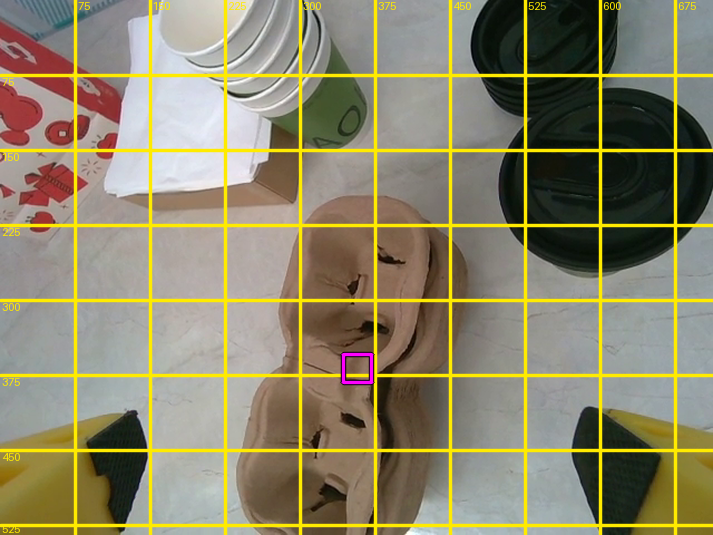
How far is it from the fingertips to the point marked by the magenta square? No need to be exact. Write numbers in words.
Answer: Sixteen centimetres
